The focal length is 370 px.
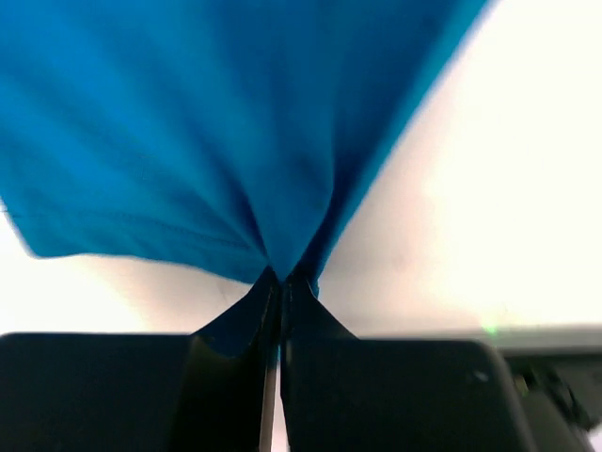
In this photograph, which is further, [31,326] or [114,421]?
[31,326]

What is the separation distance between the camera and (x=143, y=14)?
10.3cm

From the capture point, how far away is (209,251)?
154mm

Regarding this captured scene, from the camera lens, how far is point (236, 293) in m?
0.174

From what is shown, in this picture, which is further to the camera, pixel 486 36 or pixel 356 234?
pixel 356 234

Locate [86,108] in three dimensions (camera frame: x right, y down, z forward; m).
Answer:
(-0.070, -0.040, 0.119)

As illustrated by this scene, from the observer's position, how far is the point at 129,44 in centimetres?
10.8

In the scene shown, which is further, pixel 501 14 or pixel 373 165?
pixel 373 165

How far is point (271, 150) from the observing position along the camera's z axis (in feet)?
0.419

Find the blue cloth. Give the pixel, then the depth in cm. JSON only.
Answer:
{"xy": [207, 141], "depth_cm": 12.6}

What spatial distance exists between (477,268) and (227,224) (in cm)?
11.5

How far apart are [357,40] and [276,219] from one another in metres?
0.067

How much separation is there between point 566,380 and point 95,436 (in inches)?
10.06

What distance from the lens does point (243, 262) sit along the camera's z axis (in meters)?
0.157

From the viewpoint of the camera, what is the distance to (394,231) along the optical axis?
15.4cm

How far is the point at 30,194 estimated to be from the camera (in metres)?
0.137

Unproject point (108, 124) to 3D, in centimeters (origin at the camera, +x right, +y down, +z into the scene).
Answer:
(-6.4, -3.6, 12.2)

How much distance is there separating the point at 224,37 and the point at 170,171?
50mm
